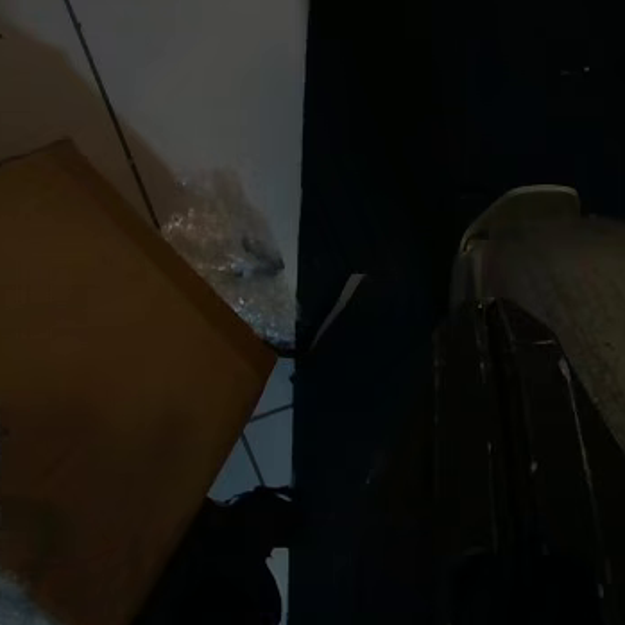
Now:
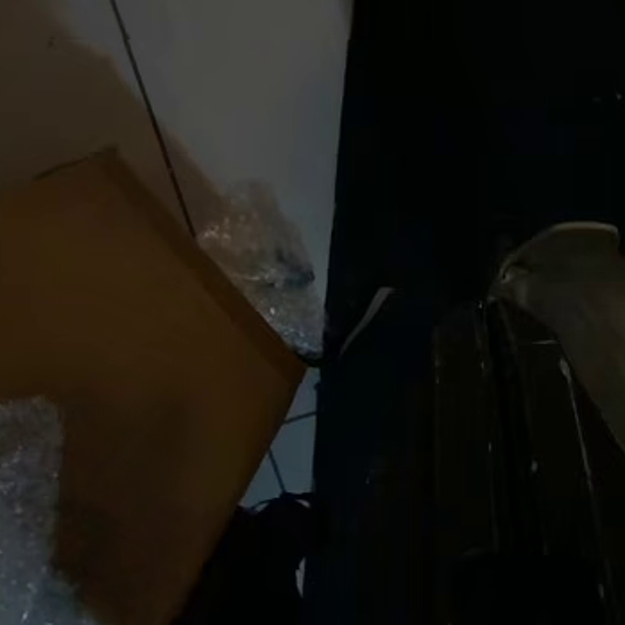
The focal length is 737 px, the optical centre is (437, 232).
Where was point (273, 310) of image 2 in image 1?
[241, 300]
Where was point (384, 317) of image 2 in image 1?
[357, 304]
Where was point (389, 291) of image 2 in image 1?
[361, 277]
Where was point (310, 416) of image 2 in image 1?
[287, 409]
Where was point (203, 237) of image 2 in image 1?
[167, 228]
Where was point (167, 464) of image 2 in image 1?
[128, 458]
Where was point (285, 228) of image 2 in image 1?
[251, 216]
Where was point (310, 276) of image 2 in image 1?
[280, 265]
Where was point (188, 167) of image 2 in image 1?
[149, 158]
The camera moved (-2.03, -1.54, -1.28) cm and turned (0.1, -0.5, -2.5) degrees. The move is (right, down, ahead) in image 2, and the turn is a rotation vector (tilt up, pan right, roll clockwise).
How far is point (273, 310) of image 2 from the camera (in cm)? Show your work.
Same point in image 1: (241, 300)
Lens distortion: small
With the camera's turn undone = (241, 300) rotated by (-0.1, 0.5, 2.5) degrees = (245, 293)
Shift in x = 245 − 273 = -28 px
Pixels from centre = 245 − 437 = -192 px
Depth = (focal length × move right − pixels from centre × move ahead) / shift = (737 × (-2.03) − (-192) × (-1.28)) / (-28) = (-1496.11 − 245.76) / (-28) = -1741.87 / (-28) = 62.2 cm
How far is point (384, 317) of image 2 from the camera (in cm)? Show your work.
Same point in image 1: (357, 304)
Lens distortion: small
With the camera's turn undone = (357, 304) rotated by (-0.1, 0.5, 2.5) degrees = (360, 302)
Shift in x = 360 − 384 = -24 px
Pixels from centre = 360 − 437 = -77 px
Depth = (focal length × move right − pixels from centre × move ahead) / shift = (737 × (-2.03) − (-77) × (-1.28)) / (-24) = (-1496.11 − 98.56) / (-24) = -1594.67 / (-24) = 66.4 cm
